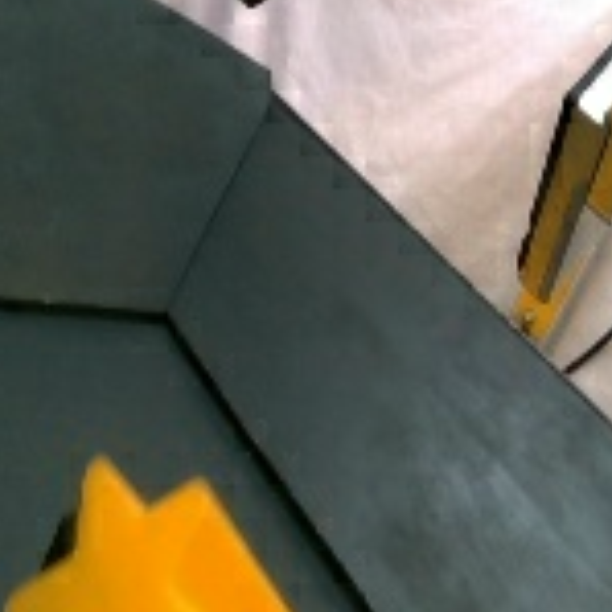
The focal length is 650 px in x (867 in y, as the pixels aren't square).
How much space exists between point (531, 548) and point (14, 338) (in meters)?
0.347

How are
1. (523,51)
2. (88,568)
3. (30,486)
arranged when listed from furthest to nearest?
(523,51) → (30,486) → (88,568)

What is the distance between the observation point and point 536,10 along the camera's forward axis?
62.0cm

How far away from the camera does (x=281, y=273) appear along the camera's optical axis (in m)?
0.547

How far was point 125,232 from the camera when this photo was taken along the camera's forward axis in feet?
1.663

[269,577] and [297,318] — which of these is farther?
[297,318]

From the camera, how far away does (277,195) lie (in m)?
0.590

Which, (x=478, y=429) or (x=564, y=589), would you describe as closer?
(x=564, y=589)

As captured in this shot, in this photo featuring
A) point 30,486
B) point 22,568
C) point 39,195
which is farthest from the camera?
point 39,195

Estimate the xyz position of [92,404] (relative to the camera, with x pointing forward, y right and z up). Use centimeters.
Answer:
(41.9, -13.3, -4.6)

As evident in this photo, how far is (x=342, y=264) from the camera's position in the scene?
21.51 inches

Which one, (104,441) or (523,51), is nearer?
(104,441)

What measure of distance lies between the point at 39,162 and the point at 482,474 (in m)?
0.347

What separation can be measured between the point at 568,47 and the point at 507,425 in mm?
293

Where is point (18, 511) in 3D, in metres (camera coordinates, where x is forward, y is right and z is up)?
(0.331, -0.139, -0.074)

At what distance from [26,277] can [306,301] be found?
0.206 meters

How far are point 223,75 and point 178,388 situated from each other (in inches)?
9.34

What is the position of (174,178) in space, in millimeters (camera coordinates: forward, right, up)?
(550, -111, 82)

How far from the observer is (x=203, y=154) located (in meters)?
0.578

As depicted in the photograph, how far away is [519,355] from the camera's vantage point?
0.493 m

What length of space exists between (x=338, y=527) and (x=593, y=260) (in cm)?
30.6

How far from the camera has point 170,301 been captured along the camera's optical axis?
21.37 inches

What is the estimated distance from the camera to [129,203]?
51.2 centimetres
